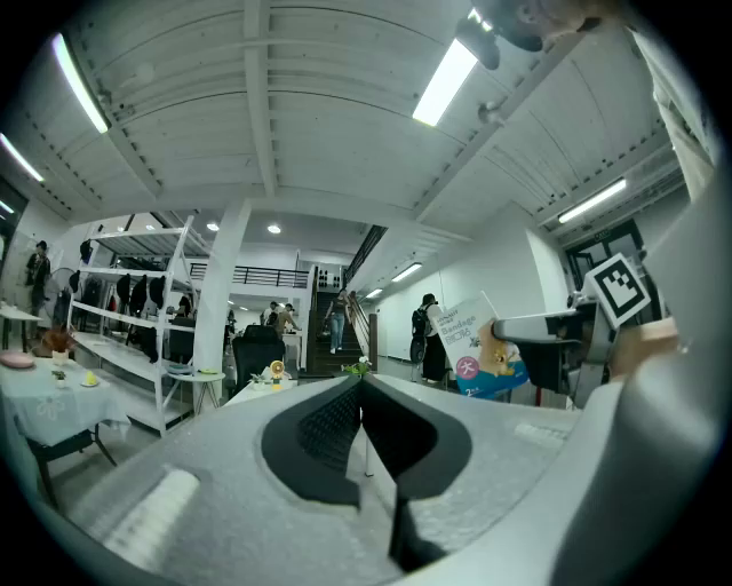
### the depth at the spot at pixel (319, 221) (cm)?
Approximately 652.8 centimeters.

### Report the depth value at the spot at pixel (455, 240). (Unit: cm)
Approximately 318.7 centimeters.

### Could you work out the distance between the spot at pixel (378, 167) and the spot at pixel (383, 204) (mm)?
Approximately 611 millimeters.

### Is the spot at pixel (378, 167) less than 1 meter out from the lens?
Nope.

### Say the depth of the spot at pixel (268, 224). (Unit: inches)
Approximately 247.9 inches.

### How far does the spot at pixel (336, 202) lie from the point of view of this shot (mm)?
Approximately 2163 millimeters.

